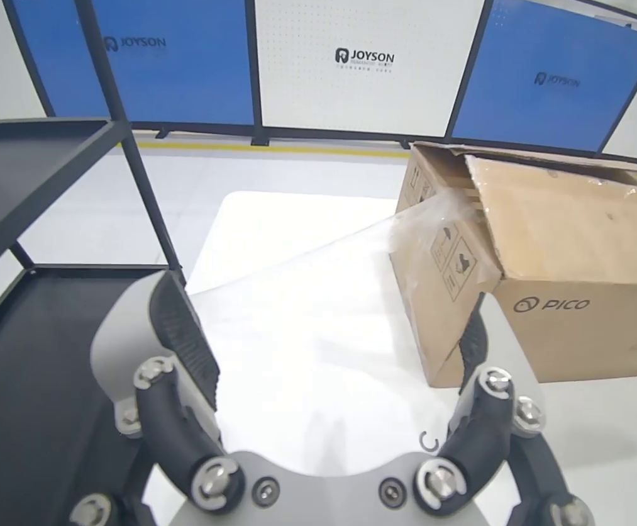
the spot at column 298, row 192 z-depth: 1.90 m
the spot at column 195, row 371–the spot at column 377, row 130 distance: 2.64 m
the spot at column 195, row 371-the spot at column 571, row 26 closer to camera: The spot at column 195, row 371
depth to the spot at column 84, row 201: 1.67 m
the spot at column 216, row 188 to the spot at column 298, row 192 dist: 0.51 m
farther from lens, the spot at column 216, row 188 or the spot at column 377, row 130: The spot at column 377, row 130
